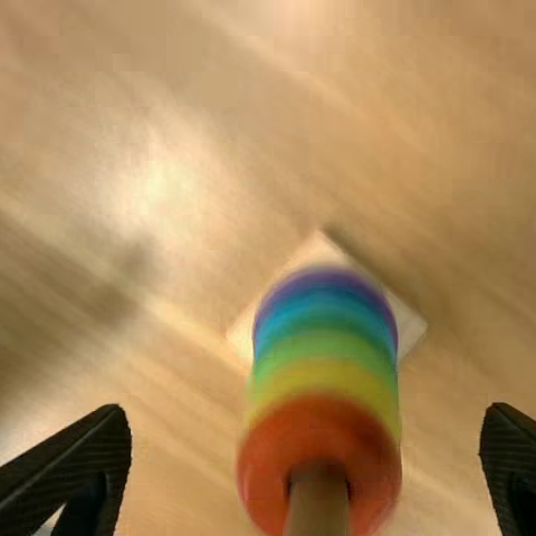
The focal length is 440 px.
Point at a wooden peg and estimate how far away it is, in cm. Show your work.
Pixel: (318, 507)
Endpoints: (289, 500), (347, 500)
Size in the image = 347 - 289 = 58 px
Actual size ≈ 1.3 cm
Depth = focal length · actual size / size in the image = 440 · 1.3 / 58 = 9.9 cm
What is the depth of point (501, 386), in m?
0.264
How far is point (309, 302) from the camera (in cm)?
19.0
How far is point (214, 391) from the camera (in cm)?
27.7
